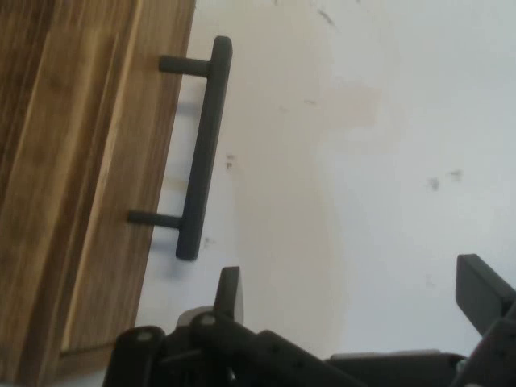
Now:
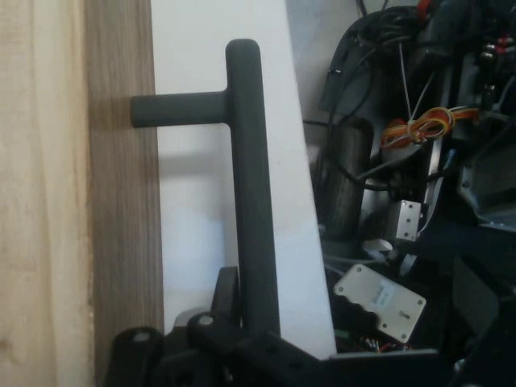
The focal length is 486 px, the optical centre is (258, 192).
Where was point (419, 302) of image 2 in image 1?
out of view
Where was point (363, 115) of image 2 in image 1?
out of view
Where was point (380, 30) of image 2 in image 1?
out of view
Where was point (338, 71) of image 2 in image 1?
out of view
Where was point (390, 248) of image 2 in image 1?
out of view
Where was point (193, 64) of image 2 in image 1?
out of view
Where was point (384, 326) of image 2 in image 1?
out of view
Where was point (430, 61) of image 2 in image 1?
out of view
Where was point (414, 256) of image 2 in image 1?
out of view
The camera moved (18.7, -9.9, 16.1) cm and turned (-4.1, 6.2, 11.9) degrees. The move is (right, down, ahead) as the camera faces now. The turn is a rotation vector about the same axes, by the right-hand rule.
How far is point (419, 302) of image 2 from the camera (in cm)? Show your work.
In image 1: out of view, so can't triangulate
Depth ≈ 58.3 cm
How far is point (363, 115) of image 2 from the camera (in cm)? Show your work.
In image 1: out of view, so can't triangulate
Depth ≈ 66.4 cm
